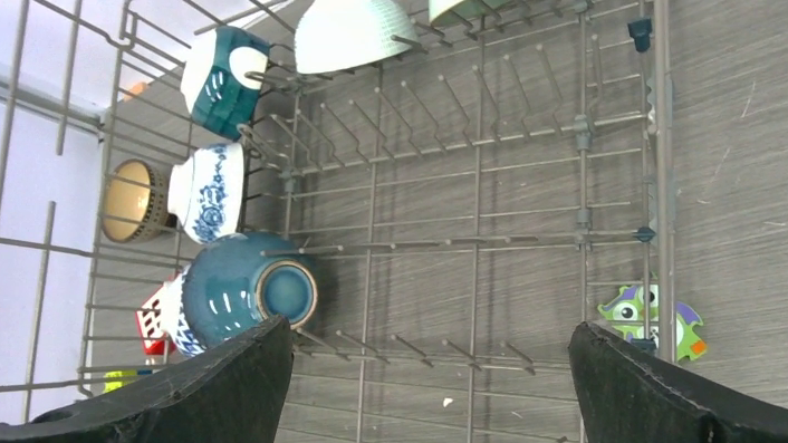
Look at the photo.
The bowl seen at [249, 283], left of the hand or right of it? left
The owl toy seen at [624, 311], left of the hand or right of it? right
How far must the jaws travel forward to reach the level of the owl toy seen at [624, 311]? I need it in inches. 4.9
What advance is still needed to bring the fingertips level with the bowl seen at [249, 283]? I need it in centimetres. 16.5
